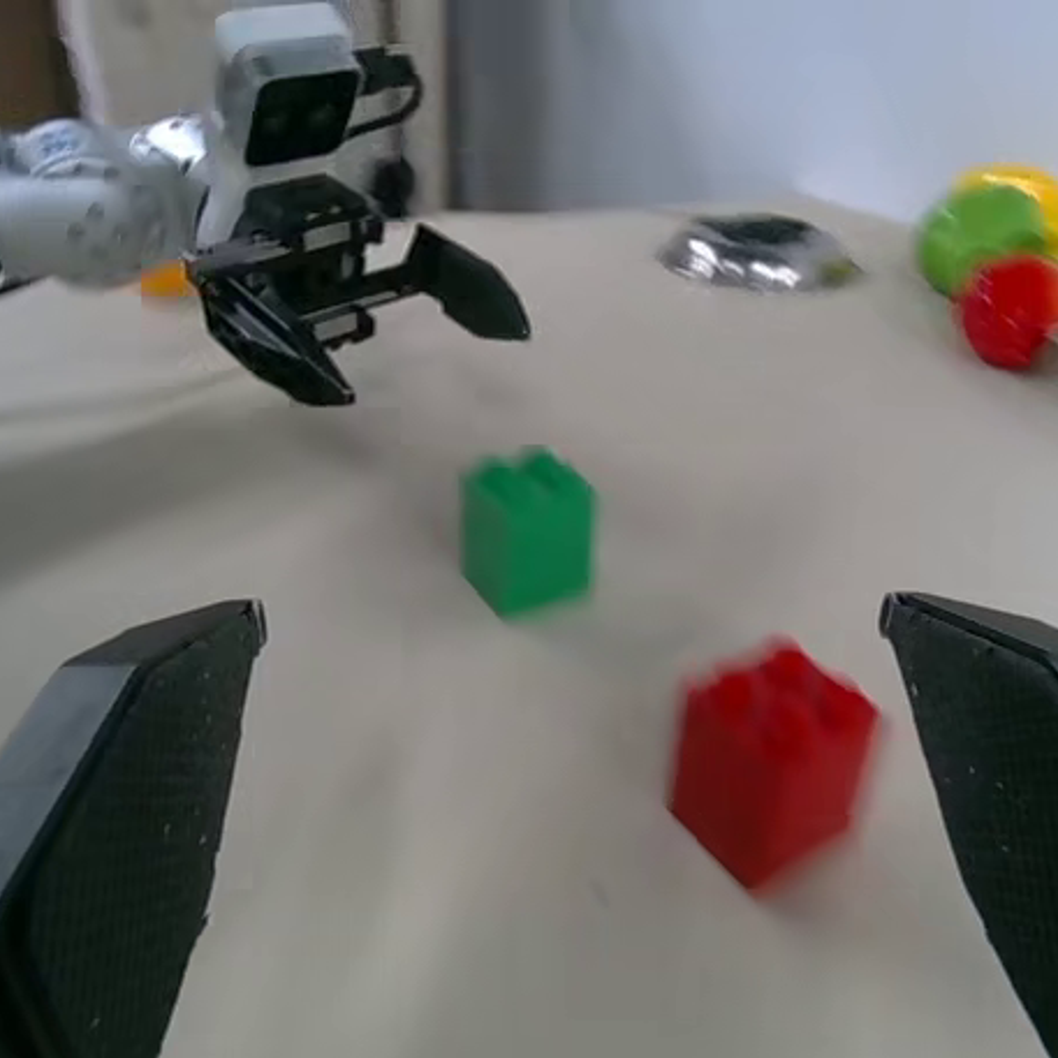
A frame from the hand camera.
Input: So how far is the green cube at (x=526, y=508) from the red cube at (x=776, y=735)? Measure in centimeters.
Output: Approx. 11 cm.
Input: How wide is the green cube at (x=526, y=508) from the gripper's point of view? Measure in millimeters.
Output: Approx. 42 mm.
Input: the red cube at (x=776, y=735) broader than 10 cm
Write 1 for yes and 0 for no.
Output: 0
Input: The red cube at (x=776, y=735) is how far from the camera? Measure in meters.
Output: Approx. 0.18 m.
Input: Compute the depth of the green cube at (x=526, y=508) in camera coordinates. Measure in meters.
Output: Approx. 0.27 m.
